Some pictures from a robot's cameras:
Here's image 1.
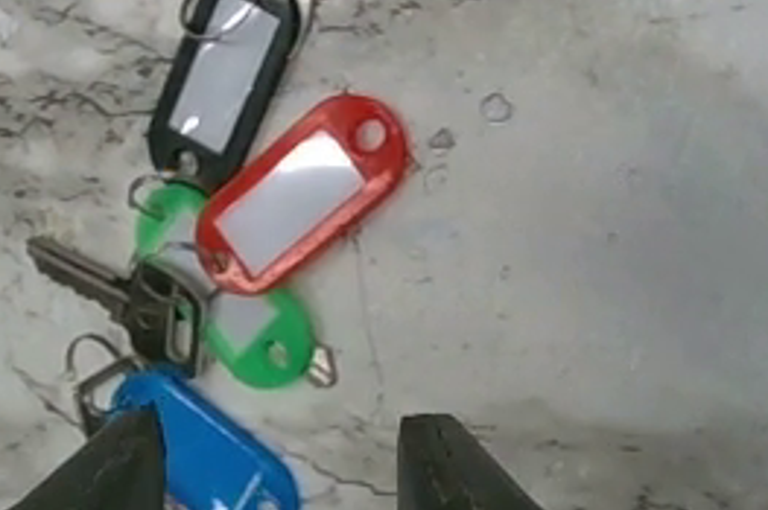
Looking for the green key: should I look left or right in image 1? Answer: left
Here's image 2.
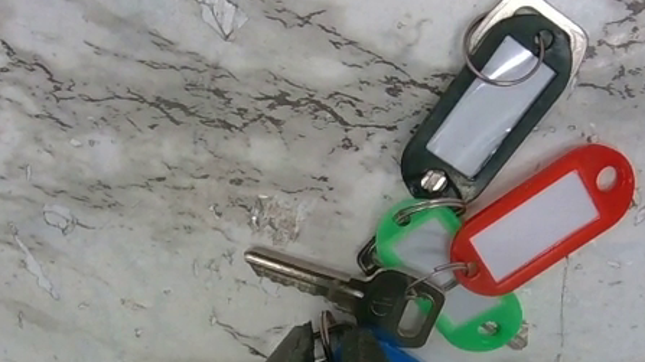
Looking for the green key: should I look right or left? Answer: right
